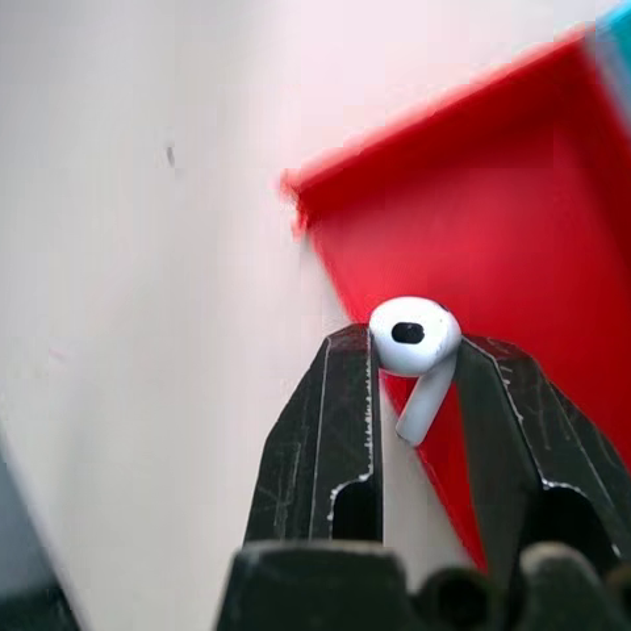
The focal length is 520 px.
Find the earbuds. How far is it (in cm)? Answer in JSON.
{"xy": [412, 338], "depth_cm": 9.9}
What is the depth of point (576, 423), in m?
0.07
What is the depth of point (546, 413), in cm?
7.1
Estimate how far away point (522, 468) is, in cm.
6.4
